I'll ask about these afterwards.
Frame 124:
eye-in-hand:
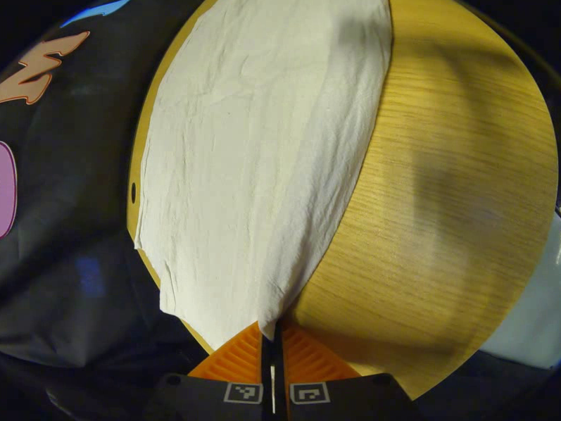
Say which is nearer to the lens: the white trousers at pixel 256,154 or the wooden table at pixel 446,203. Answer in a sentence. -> The wooden table sits closer.
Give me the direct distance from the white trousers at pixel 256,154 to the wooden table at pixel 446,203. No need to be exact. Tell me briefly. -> Best guess: 0.11 metres.
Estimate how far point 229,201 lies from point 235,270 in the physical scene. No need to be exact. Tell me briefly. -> Roughly 0.06 metres in a straight line.
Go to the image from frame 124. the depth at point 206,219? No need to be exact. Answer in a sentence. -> It's about 0.18 metres away.
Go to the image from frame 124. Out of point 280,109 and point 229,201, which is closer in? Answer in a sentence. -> The nearer one is point 280,109.
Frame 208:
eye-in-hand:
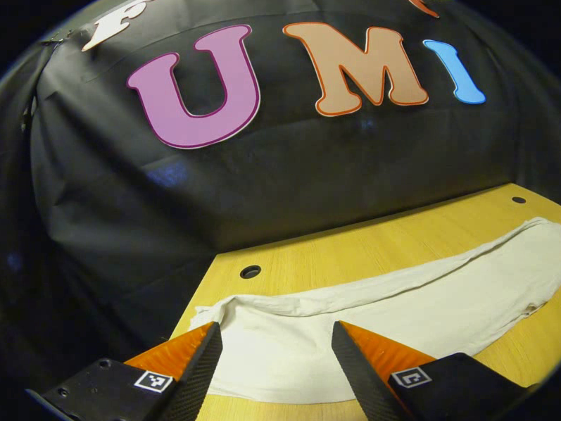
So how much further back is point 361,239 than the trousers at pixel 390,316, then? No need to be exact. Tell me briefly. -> 0.26 metres.
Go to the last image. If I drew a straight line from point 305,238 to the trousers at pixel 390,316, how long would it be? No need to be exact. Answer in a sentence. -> That's roughly 0.36 metres.
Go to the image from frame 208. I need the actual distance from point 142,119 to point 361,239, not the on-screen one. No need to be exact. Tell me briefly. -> Just about 0.61 metres.
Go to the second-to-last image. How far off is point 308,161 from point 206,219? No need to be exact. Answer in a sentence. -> I get 0.11 metres.
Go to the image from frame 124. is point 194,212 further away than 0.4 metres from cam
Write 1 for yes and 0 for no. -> 0
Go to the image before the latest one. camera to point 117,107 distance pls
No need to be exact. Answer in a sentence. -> It's about 0.42 metres away.
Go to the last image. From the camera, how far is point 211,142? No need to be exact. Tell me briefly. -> Looks like 0.45 metres.
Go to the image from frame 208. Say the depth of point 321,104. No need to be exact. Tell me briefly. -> Roughly 0.42 metres.
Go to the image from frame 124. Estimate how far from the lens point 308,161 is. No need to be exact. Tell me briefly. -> Maybe 0.11 metres.
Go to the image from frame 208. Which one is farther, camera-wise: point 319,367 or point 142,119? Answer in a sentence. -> Point 142,119 is more distant.
